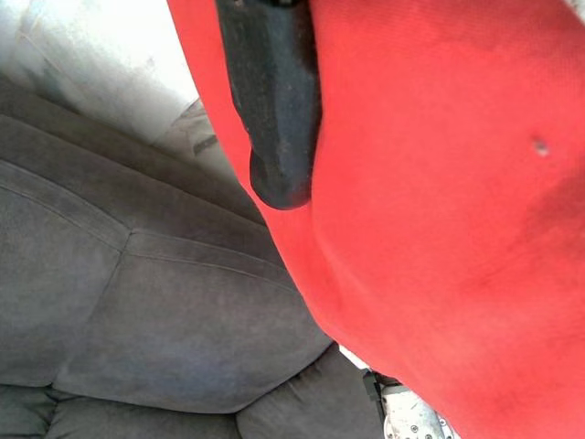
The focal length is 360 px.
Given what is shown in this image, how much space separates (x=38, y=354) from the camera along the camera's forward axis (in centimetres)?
67.9

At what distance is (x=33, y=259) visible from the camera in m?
0.54

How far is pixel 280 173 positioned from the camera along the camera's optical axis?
0.230ft

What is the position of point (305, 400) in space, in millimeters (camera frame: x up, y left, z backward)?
(-418, -24, -816)

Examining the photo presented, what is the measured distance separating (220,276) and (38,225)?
0.967 feet

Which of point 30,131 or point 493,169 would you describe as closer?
point 493,169

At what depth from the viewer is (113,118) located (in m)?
0.83

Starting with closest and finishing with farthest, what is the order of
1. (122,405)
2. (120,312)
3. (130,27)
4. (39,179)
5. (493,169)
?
(493,169)
(39,179)
(120,312)
(130,27)
(122,405)

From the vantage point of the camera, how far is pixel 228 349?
0.72m

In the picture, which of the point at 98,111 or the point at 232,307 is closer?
the point at 232,307

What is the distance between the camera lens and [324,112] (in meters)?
0.06

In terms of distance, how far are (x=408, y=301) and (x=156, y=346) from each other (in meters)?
0.72

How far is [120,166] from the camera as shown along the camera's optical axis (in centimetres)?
65.9

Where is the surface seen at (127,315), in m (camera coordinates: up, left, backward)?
(-0.174, 0.299, -0.636)

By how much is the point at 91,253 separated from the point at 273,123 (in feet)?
1.99

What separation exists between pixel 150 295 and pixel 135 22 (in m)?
0.54

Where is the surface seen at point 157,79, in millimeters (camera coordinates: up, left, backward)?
(309, 307, -794)

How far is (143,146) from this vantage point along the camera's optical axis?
2.643ft

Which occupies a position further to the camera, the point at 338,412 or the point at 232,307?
the point at 338,412

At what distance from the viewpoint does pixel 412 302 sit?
65 mm

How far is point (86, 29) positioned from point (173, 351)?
2.190 ft

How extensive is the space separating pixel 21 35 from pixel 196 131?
38.3 cm

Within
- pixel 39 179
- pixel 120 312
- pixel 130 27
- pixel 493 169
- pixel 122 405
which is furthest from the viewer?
pixel 122 405
